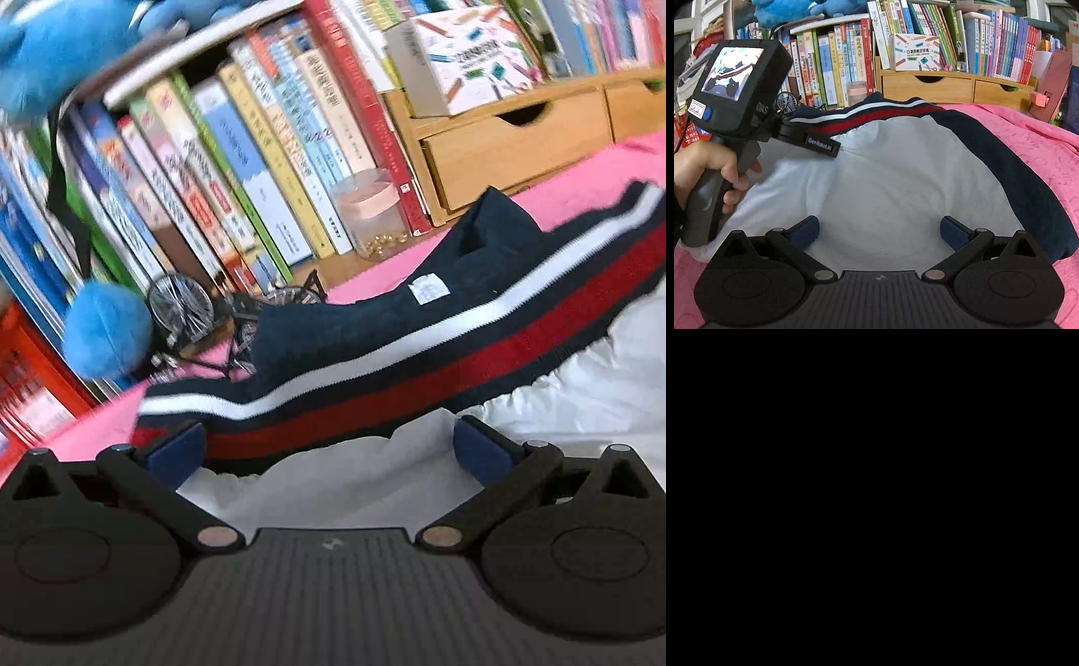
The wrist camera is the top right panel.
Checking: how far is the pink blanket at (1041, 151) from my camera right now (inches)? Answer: 9.7 inches
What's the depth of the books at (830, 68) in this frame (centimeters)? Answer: 42.2 centimeters
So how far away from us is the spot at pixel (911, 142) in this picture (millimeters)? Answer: 195 millimeters
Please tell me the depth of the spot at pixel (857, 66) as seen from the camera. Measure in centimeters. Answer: 41.7 centimeters
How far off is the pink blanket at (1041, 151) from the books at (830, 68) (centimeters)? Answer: 50.4 centimeters
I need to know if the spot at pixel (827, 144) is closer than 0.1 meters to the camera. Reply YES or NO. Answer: NO
